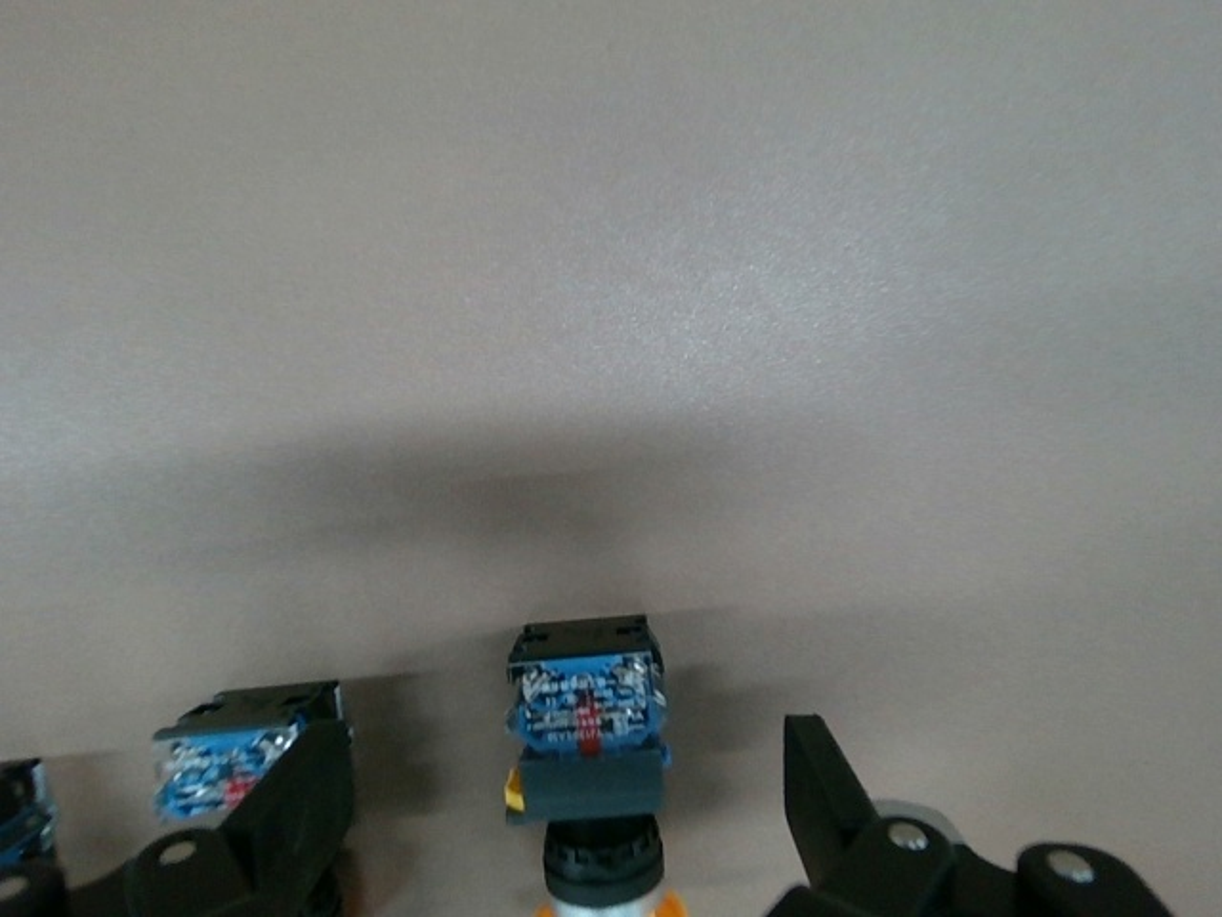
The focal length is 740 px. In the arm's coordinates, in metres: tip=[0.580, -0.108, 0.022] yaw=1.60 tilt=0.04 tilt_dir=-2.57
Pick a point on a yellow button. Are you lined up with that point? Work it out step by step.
Yellow button: at (514, 789)
Where the gripper would land: (569, 712)
Offset right in the image ≈ -0.014 m
Offset up in the image ≈ -0.021 m
Image right, in the arm's axes = (cos(yaw), sin(yaw)) = (cos(1.60), sin(1.60)) = (-0.029, 1.000)
Image up, in the arm's axes = (-sin(yaw), cos(yaw)) = (-1.000, -0.029)
Move = offset right × image right + offset up × image up = -0.014 × (-0.029, 1.000) + (-0.021) × (-1.000, -0.029) = (0.021, -0.013) m
Goal = tip + move = (0.580, -0.108) + (0.021, -0.013) = (0.601, -0.121) m
Distance to move = √(0.021² + (-0.013)²) = 0.025 m
Lined up (within 0.02 m)? 0.025 ≥ 0.02, so no
